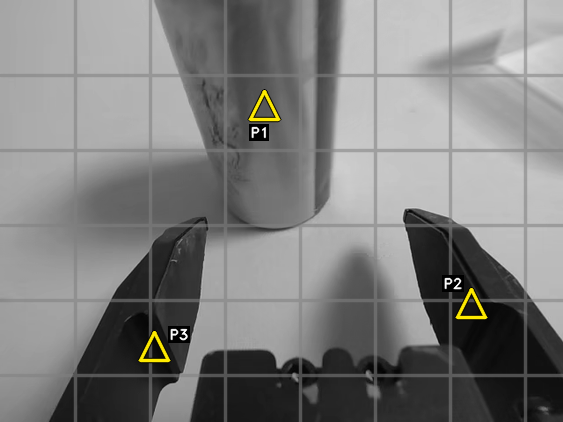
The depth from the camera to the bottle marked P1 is 0.102 metres.
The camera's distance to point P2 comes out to 0.079 metres.
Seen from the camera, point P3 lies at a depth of 0.086 metres.
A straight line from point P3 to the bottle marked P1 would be 0.072 metres long.
